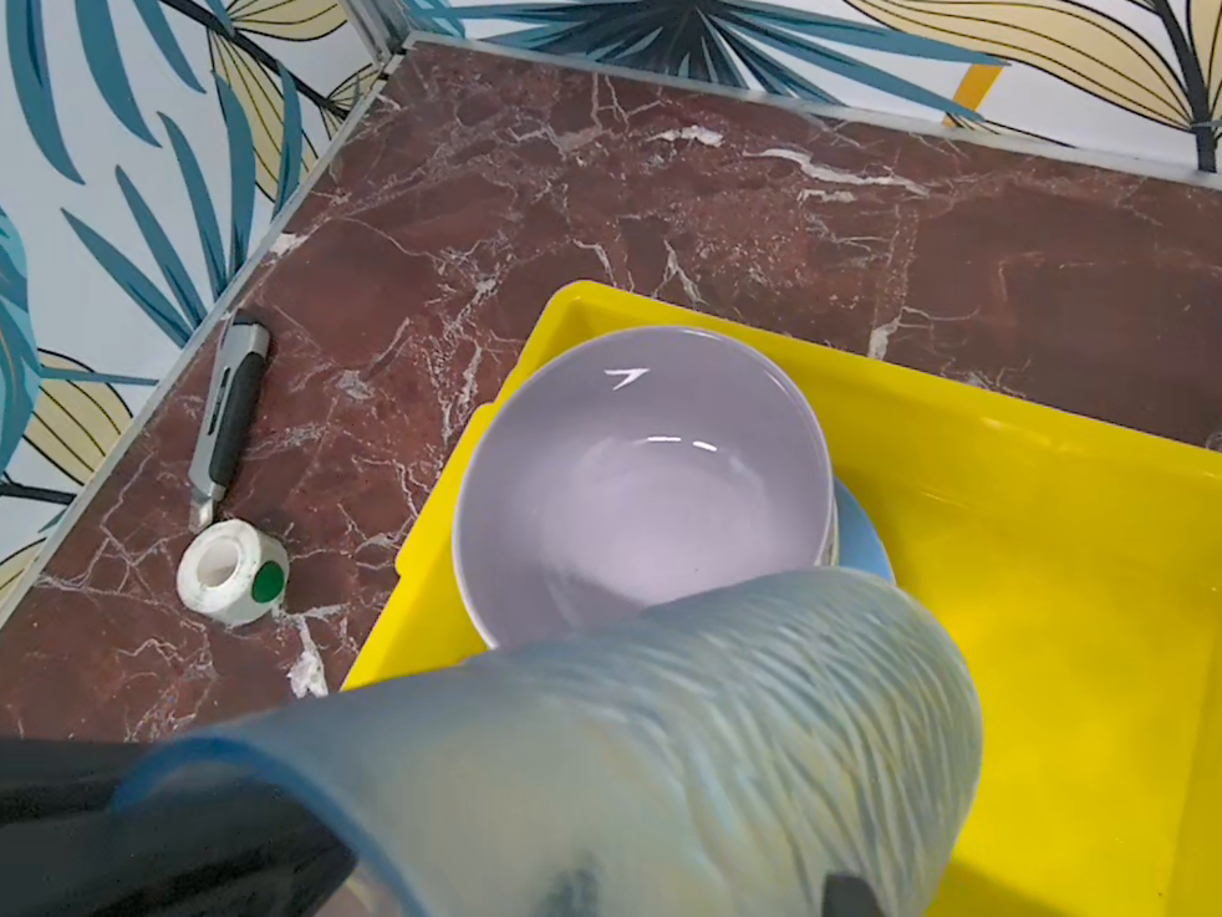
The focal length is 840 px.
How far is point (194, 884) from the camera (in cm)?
9.4
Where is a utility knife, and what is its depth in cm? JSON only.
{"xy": [230, 407], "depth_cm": 56.4}
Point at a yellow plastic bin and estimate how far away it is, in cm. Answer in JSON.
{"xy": [1141, 677], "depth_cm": 39.6}
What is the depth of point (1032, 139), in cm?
56.7
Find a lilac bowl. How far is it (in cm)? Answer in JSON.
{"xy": [637, 484], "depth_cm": 39.3}
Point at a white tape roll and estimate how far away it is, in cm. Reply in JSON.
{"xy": [230, 569], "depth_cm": 51.5}
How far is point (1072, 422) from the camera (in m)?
0.359
